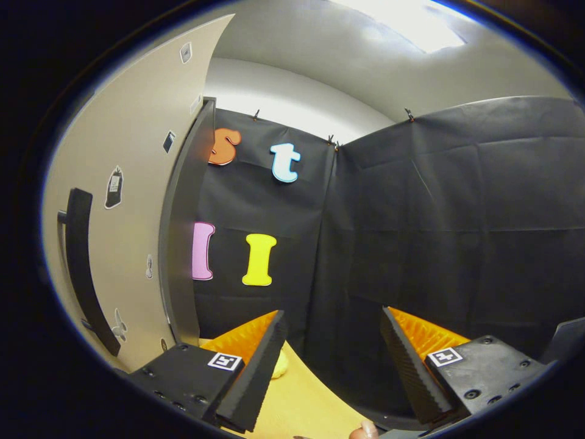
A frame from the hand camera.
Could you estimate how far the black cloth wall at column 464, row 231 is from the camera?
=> Its depth is about 48.4 cm.
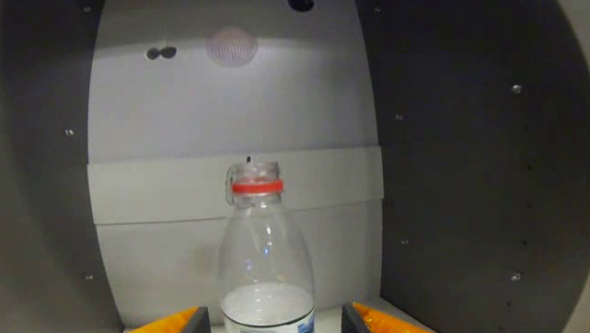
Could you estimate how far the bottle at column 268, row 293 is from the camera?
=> Its depth is about 15.8 cm.
